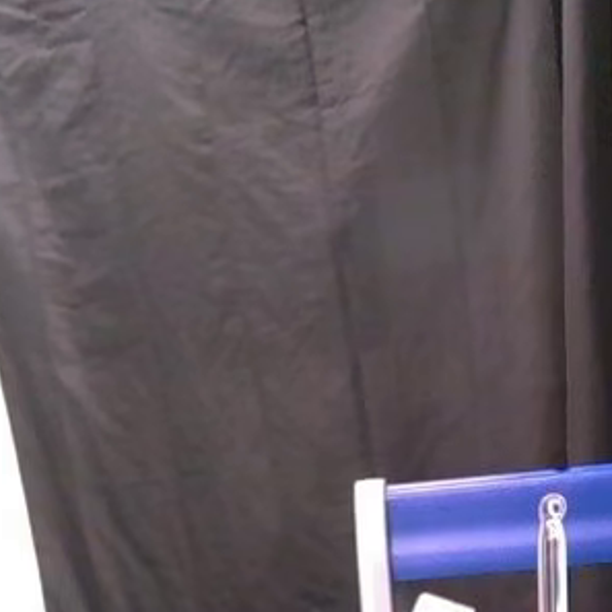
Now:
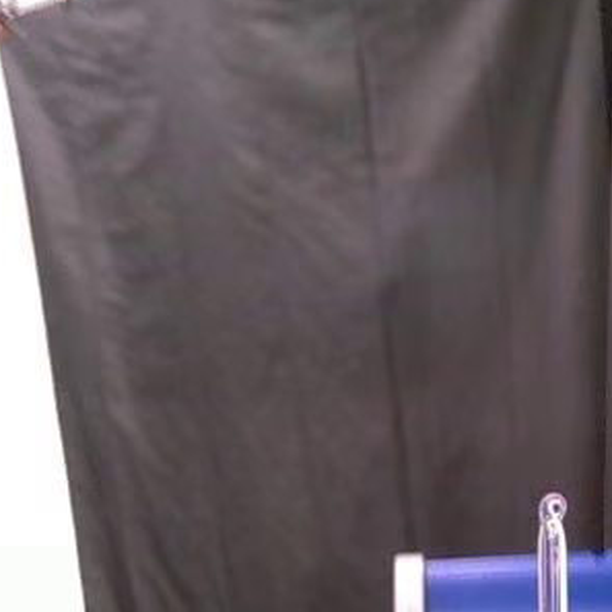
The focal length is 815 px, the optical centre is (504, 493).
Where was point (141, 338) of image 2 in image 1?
[85, 298]
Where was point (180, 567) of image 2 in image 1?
[139, 532]
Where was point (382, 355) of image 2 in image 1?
[336, 304]
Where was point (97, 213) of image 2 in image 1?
[32, 168]
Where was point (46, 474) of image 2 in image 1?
out of view
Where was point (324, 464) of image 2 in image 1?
[282, 419]
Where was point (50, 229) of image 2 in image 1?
out of view
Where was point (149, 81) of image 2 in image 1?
[78, 25]
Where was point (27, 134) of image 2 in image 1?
out of view
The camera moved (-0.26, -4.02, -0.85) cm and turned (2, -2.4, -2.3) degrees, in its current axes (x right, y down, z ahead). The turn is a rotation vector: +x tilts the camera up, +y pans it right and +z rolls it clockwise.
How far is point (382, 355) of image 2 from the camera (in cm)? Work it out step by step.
Match in image 1: (336, 304)
Lens distortion: small
Without the rotation = (336, 304) rotated by (-2, 2.4, 2.3) degrees = (379, 329)
Shift in y = 329 − 355 = -26 px
Pixels from centre = 329 − 493 = -164 px
Depth = (focal length × move down − pixels from centre × move ahead) ÷ shift = (815 × (-4.02) − (-164) × (-0.85)) ÷ (-26) = (-3276.3 − 139.4) ÷ (-26) = -3415.7 ÷ (-26) = 131.4 cm
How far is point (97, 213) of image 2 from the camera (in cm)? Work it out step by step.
Match in image 1: (32, 168)
Lens distortion: too large to triangulate
Depth by eye ≈ 145.3 cm
